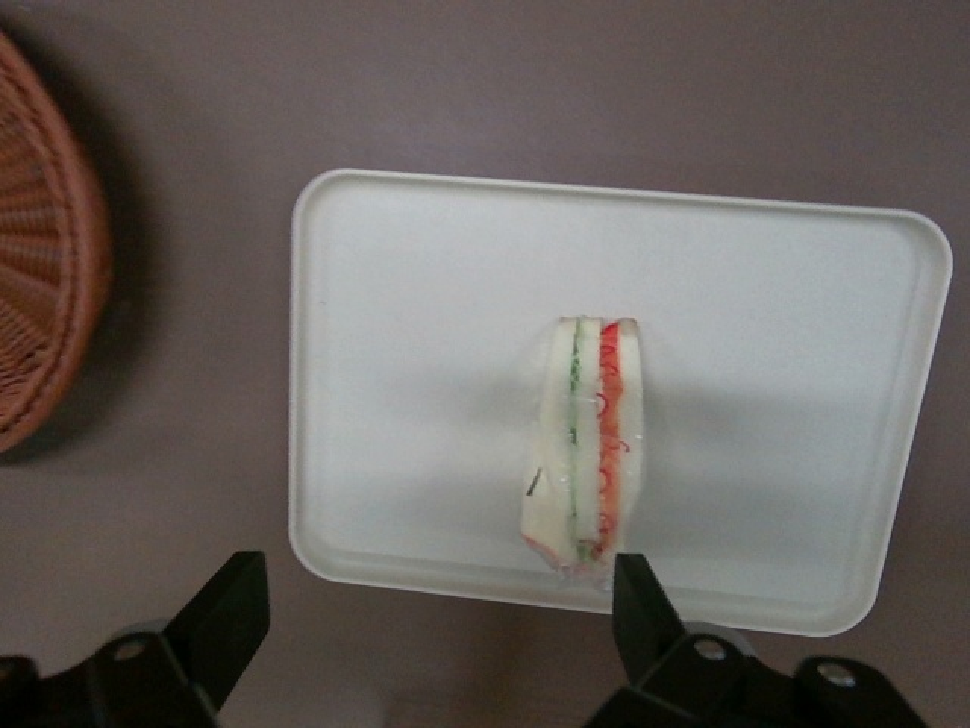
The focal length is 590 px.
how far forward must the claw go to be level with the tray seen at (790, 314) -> 19.3cm.
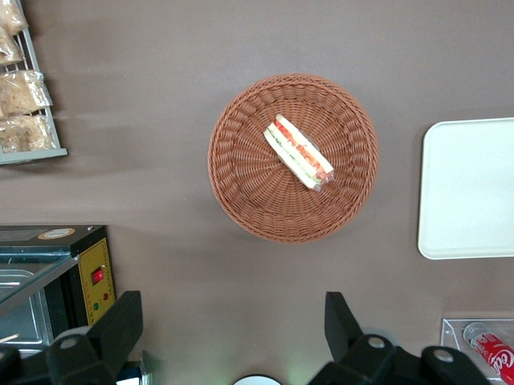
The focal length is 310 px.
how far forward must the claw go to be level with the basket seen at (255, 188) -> 43.7cm.
